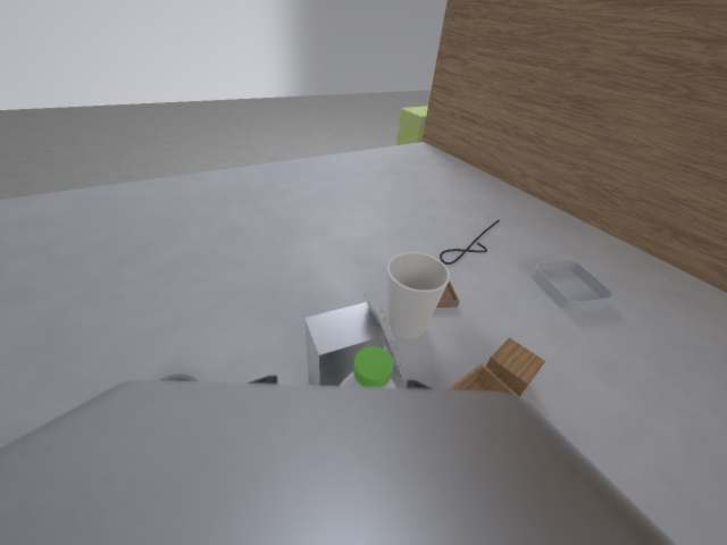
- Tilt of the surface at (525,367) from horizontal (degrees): 0
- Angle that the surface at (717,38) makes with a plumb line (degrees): 0
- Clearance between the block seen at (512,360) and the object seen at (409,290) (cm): 9.3
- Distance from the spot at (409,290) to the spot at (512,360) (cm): 15.6
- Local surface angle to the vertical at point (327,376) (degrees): 0
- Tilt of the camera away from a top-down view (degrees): 51
